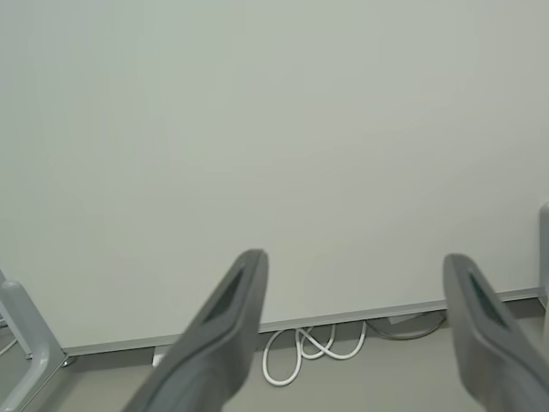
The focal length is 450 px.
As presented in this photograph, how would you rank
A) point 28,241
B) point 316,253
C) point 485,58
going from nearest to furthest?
point 485,58
point 316,253
point 28,241

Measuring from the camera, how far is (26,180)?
78.3 centimetres

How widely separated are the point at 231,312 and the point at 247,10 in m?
0.593

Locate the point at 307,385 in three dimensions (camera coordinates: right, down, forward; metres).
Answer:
(0.055, 0.310, 0.754)

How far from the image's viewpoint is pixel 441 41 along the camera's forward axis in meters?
0.573

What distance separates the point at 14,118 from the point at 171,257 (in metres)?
0.304

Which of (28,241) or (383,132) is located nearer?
(383,132)

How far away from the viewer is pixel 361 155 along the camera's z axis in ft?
2.152

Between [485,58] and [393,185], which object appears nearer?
[485,58]

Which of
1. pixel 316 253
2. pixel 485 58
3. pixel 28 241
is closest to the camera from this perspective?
pixel 485 58

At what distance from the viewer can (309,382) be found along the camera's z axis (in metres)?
0.757

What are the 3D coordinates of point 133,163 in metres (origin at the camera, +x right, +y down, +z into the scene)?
(-0.210, -0.063, 0.734)

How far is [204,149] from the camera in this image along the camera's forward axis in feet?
2.301

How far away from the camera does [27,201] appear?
2.623 ft

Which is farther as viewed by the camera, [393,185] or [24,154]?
[24,154]

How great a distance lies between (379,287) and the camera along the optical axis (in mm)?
742

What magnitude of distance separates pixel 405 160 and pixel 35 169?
0.572 meters

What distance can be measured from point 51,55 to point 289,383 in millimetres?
617

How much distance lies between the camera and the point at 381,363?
2.446 ft

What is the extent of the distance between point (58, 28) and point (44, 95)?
10.0 cm

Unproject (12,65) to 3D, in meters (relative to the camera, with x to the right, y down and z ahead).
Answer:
(-0.362, -0.196, 0.708)

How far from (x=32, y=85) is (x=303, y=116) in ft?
1.275

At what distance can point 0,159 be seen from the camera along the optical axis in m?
0.776
